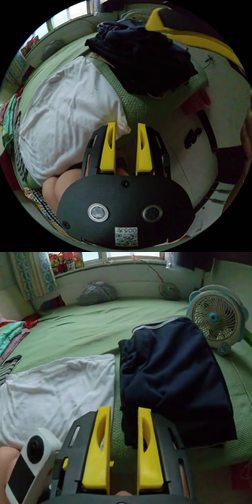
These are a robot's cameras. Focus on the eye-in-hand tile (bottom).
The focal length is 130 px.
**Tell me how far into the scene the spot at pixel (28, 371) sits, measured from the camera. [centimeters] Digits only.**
52.7

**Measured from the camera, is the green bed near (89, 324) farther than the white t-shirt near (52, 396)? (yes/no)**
Yes.

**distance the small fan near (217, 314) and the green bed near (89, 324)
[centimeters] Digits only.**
74.4

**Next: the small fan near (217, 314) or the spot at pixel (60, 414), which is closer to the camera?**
spot at pixel (60, 414)

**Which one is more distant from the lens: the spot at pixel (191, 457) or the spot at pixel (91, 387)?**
spot at pixel (91, 387)

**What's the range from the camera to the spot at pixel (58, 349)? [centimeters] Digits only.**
62.5

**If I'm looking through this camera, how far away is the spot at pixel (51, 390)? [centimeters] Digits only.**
43.1

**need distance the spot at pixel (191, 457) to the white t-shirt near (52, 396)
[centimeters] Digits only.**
48.8

